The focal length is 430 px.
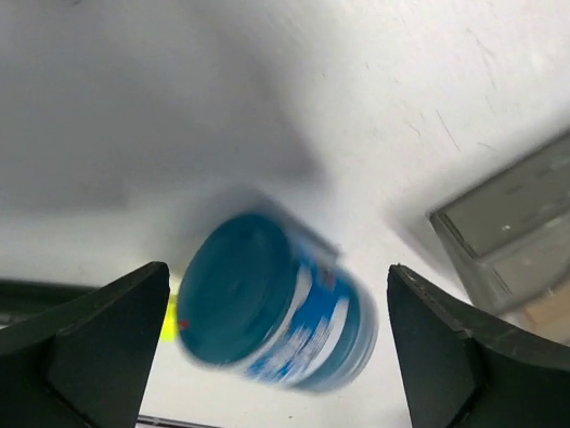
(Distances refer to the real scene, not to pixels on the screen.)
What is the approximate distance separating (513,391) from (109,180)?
0.147 m

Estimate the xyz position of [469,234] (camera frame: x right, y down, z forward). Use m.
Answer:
(0.102, 0.011, 0.233)

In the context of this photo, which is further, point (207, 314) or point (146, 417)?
point (146, 417)

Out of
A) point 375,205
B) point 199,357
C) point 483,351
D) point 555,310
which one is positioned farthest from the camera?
point 555,310

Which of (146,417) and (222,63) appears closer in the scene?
(222,63)

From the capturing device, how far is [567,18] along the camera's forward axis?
0.487ft

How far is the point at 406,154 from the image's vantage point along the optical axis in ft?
0.594

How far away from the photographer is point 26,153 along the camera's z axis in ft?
0.481

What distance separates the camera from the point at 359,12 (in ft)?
0.435

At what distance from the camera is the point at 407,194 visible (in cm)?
20.1

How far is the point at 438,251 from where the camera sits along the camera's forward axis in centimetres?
24.3

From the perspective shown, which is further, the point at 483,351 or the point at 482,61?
the point at 482,61

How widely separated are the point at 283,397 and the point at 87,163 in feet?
0.939

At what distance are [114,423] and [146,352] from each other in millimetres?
26

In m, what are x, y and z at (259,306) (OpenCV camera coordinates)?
(-0.009, 0.033, 0.152)

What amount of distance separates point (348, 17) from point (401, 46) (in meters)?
0.023

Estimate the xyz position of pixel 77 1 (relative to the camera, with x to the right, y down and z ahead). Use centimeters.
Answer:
(-5.6, -5.7, 11.6)

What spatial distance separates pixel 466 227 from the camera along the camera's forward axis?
227 mm

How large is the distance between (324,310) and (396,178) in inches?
2.77

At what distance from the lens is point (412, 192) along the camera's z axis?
0.200 m

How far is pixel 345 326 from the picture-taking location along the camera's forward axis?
0.168 m

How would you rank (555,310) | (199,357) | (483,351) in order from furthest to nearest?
(555,310), (199,357), (483,351)

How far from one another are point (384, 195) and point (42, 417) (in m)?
0.158
